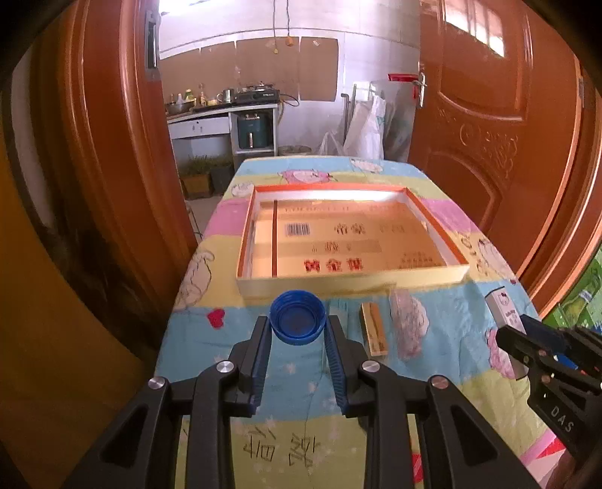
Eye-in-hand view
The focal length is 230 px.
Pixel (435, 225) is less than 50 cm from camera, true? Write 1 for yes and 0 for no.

1

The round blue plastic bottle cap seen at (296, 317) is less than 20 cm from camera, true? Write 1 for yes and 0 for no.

1

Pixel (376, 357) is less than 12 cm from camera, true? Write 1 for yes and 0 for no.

0

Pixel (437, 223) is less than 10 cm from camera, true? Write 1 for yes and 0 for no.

0

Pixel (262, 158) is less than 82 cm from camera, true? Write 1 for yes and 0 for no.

1

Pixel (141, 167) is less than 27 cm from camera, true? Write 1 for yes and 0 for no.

1

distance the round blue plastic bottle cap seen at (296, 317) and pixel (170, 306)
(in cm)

roughly 20.6 cm

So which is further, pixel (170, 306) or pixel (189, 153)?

pixel (189, 153)

